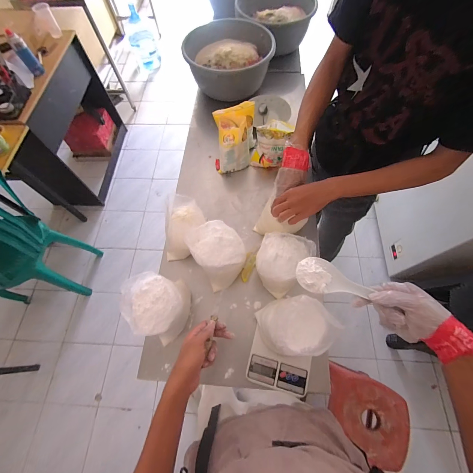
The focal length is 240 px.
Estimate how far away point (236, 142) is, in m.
0.788
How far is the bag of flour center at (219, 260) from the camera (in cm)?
66.8
